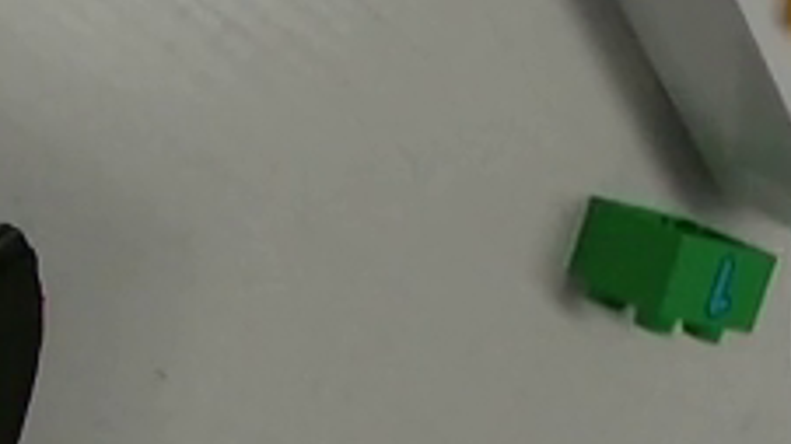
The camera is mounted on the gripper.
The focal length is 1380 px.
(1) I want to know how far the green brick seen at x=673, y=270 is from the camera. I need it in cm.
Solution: 29.5
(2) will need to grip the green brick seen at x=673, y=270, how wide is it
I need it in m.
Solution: 0.026
